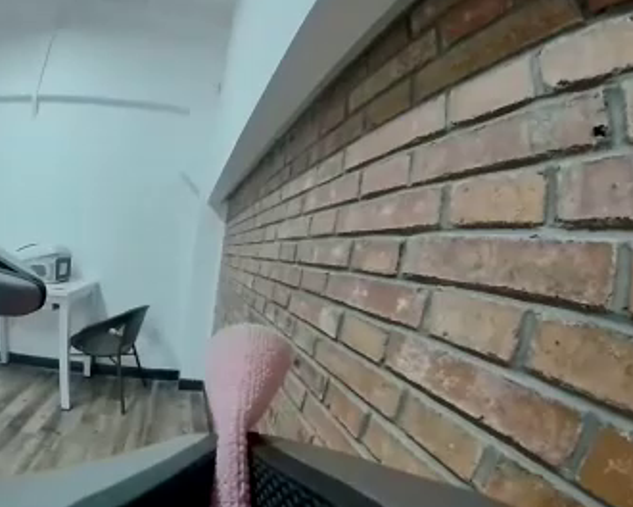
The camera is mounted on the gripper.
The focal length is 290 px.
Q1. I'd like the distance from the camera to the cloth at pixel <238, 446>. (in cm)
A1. Somewhere near 8cm.

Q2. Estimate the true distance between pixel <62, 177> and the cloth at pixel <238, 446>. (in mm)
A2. Somewhere around 2430mm.

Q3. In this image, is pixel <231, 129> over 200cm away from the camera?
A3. no

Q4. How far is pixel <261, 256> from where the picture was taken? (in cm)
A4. About 98cm.

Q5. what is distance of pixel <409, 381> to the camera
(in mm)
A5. It's roughly 329mm from the lens.

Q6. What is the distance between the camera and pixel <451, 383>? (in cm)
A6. Pixel <451, 383> sits about 28cm away.

